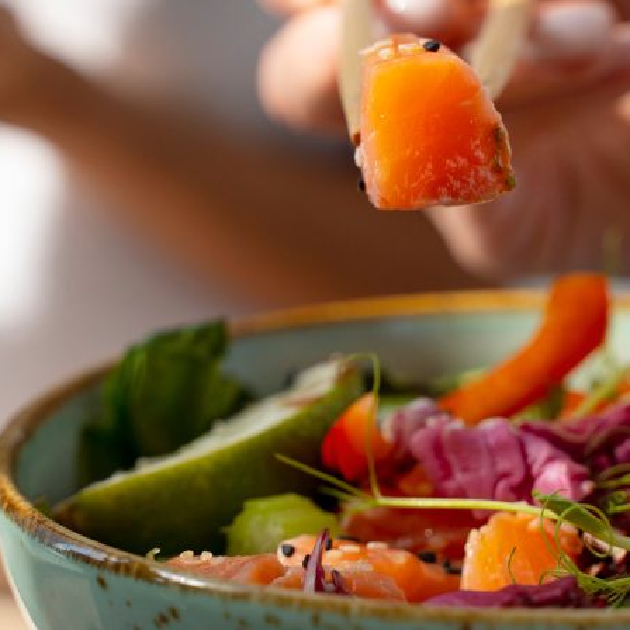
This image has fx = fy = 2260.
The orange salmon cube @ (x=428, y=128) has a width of 19mm.
